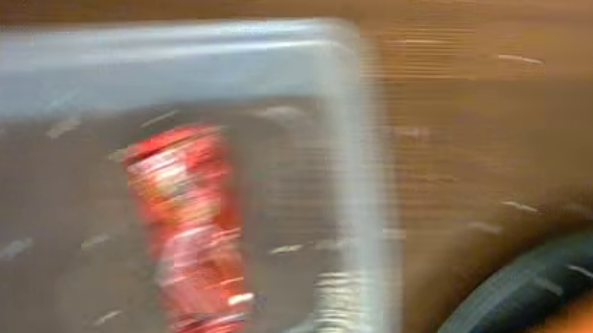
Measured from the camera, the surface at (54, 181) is 31.5 cm away.
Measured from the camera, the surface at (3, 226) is 31.5 cm away.
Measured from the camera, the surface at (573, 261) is 28.5 cm away.
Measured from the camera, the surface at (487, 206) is 29.9 cm away.
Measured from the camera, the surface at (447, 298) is 29.7 cm away.
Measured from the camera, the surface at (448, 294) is 29.7 cm away.
